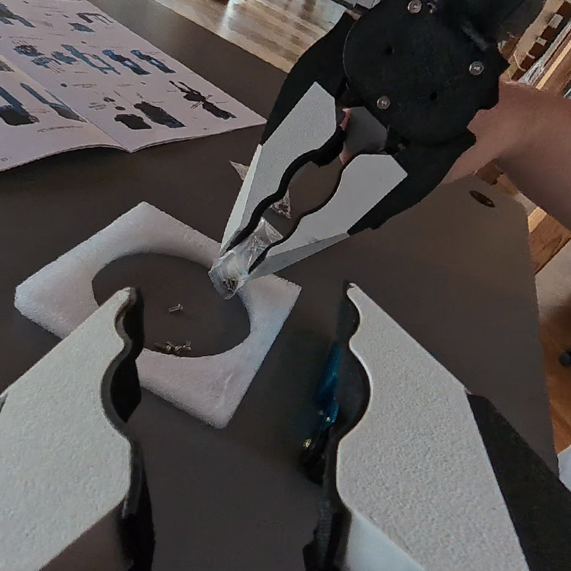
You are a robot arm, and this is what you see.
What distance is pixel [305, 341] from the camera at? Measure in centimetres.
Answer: Looks like 29.1 centimetres.
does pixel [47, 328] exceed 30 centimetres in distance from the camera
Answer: No.
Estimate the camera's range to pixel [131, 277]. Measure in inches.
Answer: 10.6 inches from the camera.
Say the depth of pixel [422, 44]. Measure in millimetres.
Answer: 246 millimetres.
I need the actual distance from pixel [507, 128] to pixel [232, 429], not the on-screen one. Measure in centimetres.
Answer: I get 24.4 centimetres.
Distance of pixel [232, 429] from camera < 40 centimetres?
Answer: Yes.
